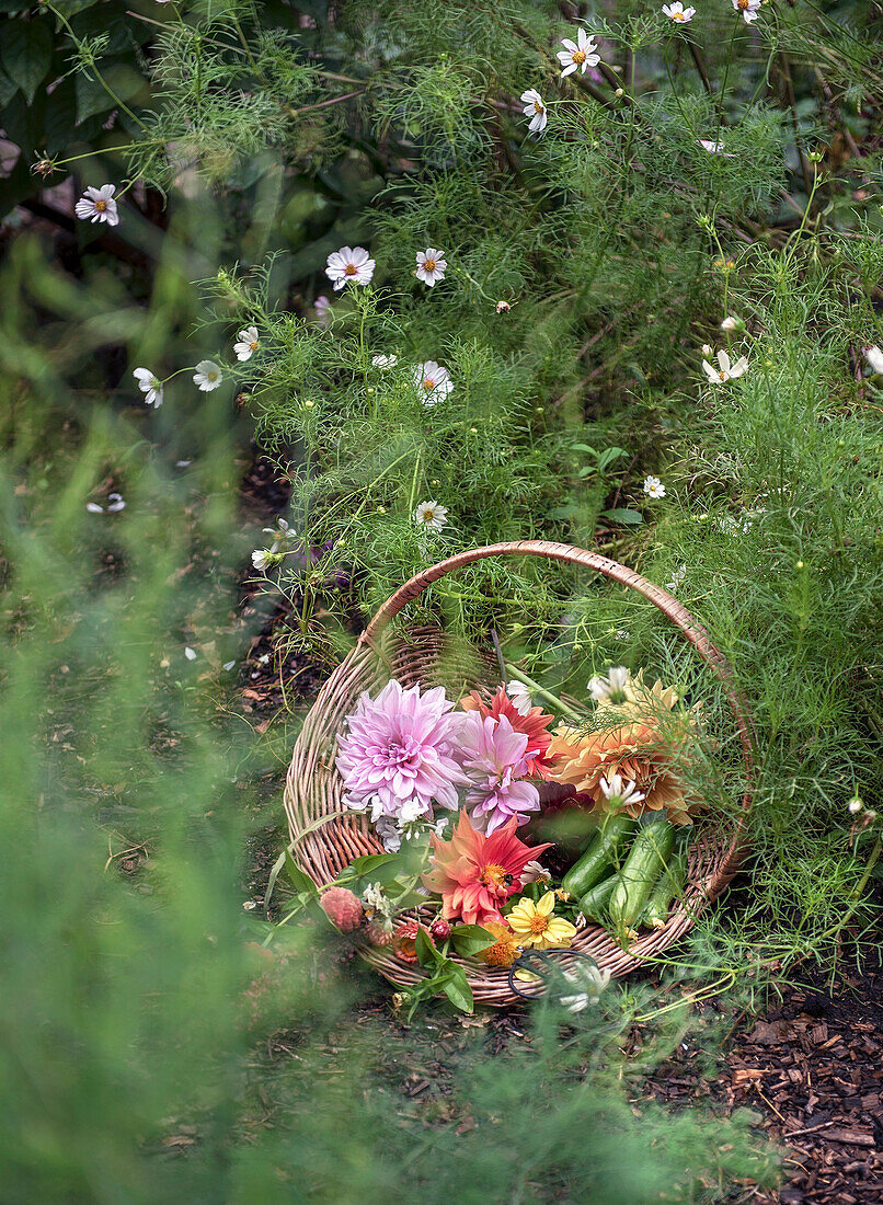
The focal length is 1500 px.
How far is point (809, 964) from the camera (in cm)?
128.3
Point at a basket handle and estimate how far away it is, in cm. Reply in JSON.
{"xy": [601, 569], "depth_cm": 127.3}
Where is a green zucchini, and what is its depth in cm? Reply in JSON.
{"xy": [640, 875], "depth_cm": 130.0}
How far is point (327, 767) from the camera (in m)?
1.42
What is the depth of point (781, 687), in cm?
124.0
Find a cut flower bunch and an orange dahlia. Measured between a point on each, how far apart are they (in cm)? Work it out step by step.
Cut flower bunch: pixel (492, 811), depth ≈ 137.0 cm
Orange dahlia: pixel (630, 754), depth ≈ 130.7 cm
Gap across the image ≈ 13.3 cm
Depth gap = 137.0 - 130.7 = 6.3 cm
Distance = √(gap across the image² + depth gap²) = √(13.3² + 6.3²) = 14.7 cm
